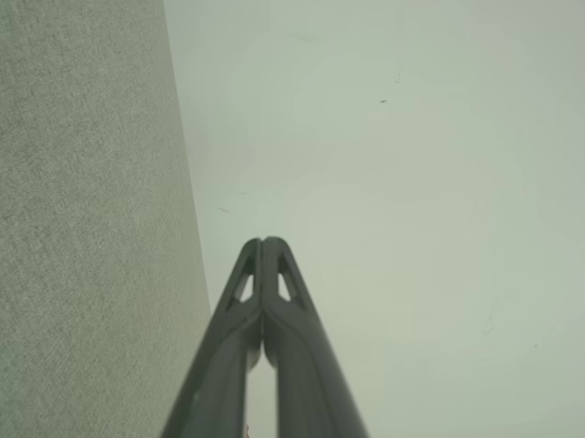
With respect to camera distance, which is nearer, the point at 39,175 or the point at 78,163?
the point at 39,175

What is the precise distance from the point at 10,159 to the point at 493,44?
0.539 m

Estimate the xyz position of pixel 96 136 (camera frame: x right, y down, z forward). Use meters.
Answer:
(-0.132, -0.056, 0.258)

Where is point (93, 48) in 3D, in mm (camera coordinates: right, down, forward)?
(-136, -118, 262)

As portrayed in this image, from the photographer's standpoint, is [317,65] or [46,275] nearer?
[46,275]

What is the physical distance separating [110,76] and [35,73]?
0.305 feet

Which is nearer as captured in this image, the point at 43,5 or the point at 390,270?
the point at 43,5

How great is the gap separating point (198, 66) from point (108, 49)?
0.264 m

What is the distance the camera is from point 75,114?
9.18 inches

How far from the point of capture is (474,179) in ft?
1.904

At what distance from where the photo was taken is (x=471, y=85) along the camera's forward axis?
0.533 metres

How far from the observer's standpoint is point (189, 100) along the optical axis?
54.6 cm

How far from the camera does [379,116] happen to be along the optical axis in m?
0.548

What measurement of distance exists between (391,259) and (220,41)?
403mm

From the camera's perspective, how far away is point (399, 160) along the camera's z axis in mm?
566

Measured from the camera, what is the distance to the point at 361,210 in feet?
1.944

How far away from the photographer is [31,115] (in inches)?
7.55

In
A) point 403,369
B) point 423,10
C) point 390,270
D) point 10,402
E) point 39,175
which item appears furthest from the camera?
point 403,369

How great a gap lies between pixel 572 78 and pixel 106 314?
1.947 feet

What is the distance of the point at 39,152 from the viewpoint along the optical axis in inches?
7.74

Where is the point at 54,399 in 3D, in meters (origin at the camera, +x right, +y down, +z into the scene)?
(-0.131, 0.100, 0.199)

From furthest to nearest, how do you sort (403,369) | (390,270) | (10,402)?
(403,369), (390,270), (10,402)

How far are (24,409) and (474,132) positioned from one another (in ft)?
1.897
